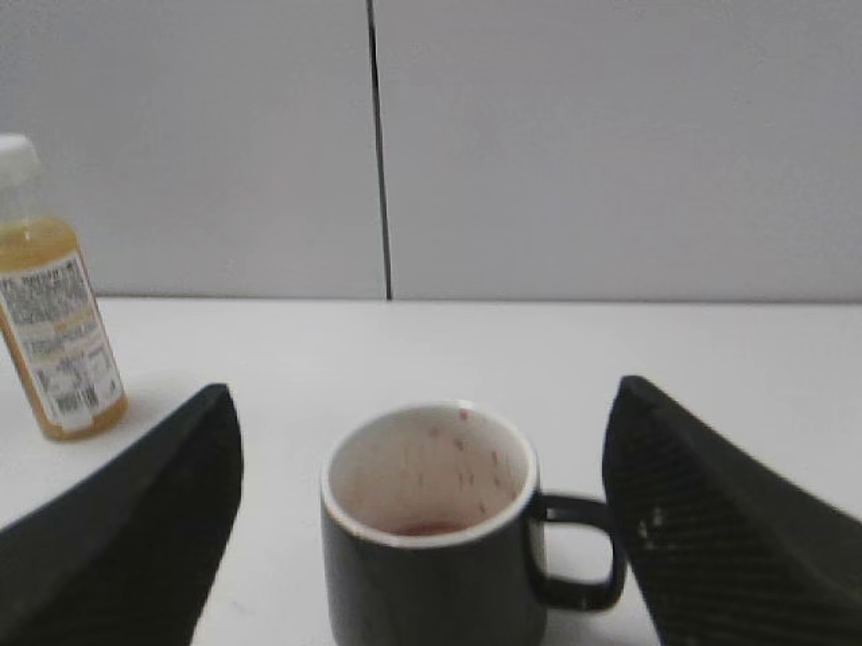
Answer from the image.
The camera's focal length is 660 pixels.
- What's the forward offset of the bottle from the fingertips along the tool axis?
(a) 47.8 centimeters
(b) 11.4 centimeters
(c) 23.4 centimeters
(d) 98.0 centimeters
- c
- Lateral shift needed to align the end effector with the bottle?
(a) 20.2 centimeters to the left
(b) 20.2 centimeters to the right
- a
